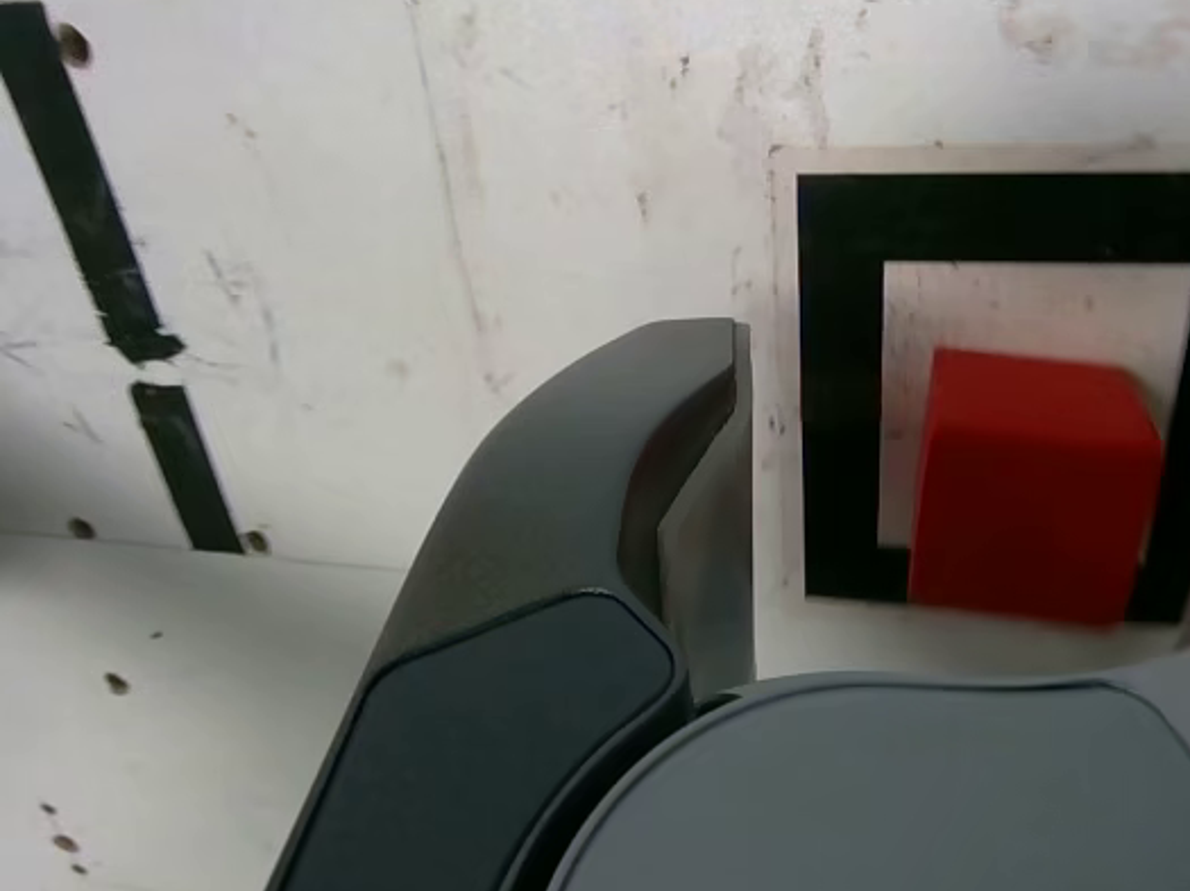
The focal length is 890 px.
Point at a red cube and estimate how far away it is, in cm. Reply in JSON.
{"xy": [1039, 450], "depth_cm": 15.7}
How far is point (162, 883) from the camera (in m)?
0.378
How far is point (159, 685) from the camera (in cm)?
31.3
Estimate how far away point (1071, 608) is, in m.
0.171
